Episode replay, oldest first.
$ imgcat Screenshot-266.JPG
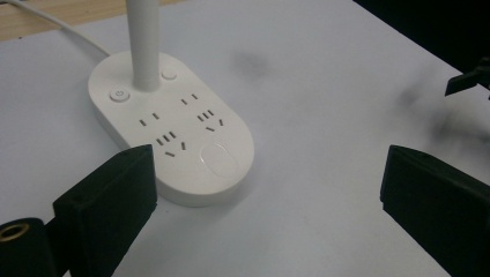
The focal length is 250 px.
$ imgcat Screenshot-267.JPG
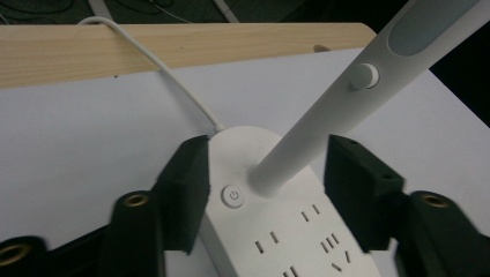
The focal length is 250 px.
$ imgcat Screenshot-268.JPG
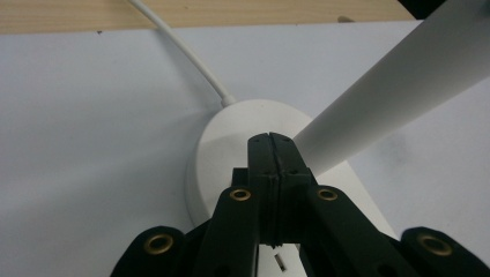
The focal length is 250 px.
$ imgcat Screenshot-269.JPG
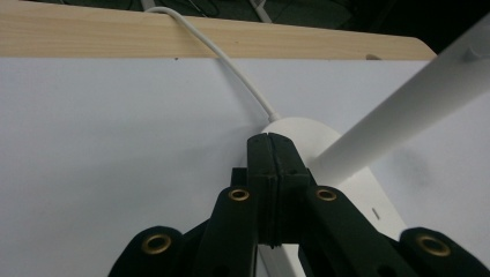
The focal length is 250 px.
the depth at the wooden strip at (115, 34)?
9.8 inches
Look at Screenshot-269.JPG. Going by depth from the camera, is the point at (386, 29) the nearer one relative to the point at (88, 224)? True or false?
false
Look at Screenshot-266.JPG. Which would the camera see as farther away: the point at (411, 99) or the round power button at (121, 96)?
the point at (411, 99)
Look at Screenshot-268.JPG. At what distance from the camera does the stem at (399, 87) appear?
2.8 inches
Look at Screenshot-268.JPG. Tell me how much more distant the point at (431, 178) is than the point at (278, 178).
6.4 inches
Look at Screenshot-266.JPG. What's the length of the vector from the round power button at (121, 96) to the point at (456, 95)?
21.2 inches
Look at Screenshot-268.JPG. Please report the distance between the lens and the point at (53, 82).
5.8 inches
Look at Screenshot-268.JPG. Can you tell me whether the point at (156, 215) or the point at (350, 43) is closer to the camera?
the point at (156, 215)
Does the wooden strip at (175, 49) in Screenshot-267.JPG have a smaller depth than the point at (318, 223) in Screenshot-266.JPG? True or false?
false
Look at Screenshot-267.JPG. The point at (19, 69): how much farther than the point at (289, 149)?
3.1 inches
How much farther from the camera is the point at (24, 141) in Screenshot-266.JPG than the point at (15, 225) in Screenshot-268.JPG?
3.9 inches
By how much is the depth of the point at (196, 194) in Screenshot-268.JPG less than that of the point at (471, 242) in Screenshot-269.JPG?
4.4 inches
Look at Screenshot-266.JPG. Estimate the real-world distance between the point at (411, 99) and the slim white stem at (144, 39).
15.8 inches
